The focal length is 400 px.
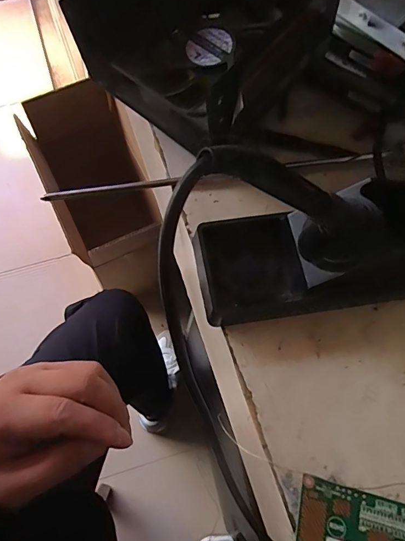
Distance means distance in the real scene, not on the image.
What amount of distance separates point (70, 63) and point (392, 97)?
1466 mm

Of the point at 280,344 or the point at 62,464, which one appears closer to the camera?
the point at 62,464

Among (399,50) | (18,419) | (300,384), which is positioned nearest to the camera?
(18,419)

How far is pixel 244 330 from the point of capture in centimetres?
28.4

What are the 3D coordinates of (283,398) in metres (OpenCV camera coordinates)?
(0.052, 0.086, 0.271)

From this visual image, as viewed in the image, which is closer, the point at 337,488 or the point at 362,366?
the point at 337,488

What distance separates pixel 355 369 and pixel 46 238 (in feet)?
4.171

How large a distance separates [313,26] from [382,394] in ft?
0.845

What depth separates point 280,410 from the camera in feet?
0.876

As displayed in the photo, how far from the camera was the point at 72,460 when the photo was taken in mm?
226

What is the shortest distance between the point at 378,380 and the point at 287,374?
0.060 meters

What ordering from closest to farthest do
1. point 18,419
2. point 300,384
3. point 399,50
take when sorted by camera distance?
point 18,419, point 300,384, point 399,50

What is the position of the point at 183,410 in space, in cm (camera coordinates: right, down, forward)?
(-5.0, 33.9, 95.5)

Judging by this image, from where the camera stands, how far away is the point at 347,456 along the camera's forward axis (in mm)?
261

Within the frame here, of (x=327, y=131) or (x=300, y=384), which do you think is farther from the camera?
(x=327, y=131)

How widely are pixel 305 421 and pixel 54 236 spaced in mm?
1262

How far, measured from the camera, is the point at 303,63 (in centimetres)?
32.7

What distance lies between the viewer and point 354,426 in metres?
0.268

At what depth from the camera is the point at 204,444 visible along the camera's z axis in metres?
0.954

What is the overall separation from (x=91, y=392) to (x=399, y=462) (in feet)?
0.647

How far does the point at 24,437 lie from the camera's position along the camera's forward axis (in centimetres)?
21.3

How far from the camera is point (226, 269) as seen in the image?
289 millimetres

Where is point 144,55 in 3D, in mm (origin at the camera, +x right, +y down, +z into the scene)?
(-55, -192, 369)
